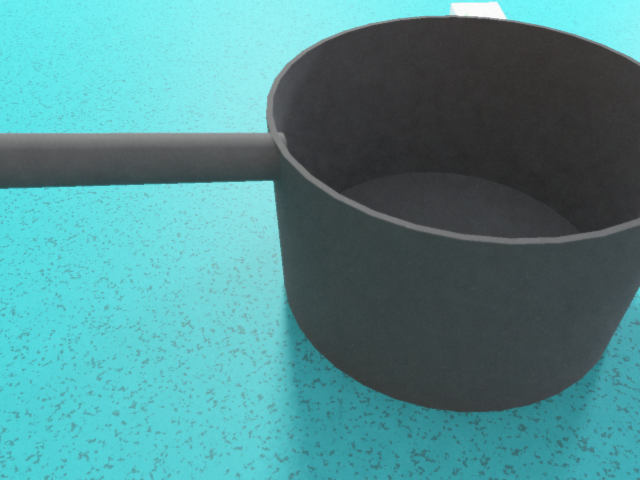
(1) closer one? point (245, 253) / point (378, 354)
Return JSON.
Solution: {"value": "point (378, 354)"}
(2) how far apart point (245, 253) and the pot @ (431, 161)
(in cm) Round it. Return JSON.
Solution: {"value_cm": 15}
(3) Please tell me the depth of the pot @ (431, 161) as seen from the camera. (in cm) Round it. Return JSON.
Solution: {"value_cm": 43}
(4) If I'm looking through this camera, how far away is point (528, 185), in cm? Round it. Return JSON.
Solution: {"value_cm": 41}
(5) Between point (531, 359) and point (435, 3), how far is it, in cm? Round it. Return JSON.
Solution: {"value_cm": 51}
